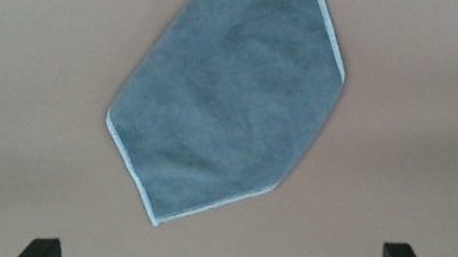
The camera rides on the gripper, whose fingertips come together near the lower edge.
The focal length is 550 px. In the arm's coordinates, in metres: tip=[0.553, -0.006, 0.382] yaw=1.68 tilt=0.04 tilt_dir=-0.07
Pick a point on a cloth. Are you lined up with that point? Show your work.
Cloth: pixel (218, 115)
Spot straight below the gripper: (251, 58)
Offset right in the picture ≈ -0.034 m
Offset up in the picture ≈ -0.059 m
Picture right, in the arm's axes = (cos(yaw), sin(yaw)) = (cos(1.68), sin(1.68)) = (-0.109, 0.994)
Picture up, in the arm's axes = (-sin(yaw), cos(yaw)) = (-0.994, -0.109)
Move = offset right · picture right + offset up · picture up = -0.034 · (-0.109, 0.994) + (-0.059) · (-0.994, -0.109) = (0.062, -0.027) m
Goal = tip + move = (0.553, -0.006) + (0.062, -0.027) = (0.615, -0.033) m
Length of the move = √(0.062² + (-0.027)²) = 0.068 m
Lined up (within 0.02 m)? 0.068 ≥ 0.02, so no
